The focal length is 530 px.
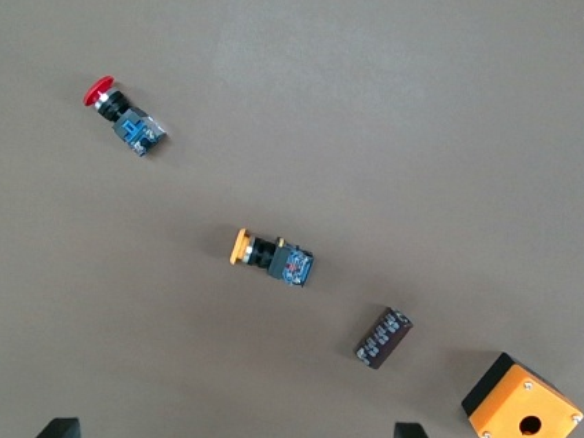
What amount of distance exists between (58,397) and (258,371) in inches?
9.23

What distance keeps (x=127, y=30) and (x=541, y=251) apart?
18.65 inches

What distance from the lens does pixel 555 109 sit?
0.528 m

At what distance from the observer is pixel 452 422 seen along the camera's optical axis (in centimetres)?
58.2

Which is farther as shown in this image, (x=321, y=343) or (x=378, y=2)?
(x=321, y=343)

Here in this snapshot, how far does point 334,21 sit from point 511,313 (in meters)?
0.349

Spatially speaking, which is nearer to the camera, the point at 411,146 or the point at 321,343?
the point at 411,146

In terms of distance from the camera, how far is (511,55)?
522mm

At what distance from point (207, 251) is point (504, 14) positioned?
373mm

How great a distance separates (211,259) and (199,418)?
18.6cm

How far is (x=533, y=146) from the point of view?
53.4 cm

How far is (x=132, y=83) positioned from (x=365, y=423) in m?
0.440

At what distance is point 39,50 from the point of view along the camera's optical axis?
53.6 cm

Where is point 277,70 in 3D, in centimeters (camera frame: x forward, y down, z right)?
(53.2, -14.6, -1.5)

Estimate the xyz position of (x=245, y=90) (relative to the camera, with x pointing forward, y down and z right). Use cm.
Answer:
(53.5, -12.8, -4.6)

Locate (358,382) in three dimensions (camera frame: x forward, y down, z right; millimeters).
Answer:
(579, 179, 73)

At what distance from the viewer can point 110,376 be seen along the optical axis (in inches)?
23.16

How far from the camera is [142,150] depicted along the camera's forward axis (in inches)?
20.41

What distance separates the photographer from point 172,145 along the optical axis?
546mm

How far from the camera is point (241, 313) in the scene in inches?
22.48

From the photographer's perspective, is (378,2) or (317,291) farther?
(317,291)
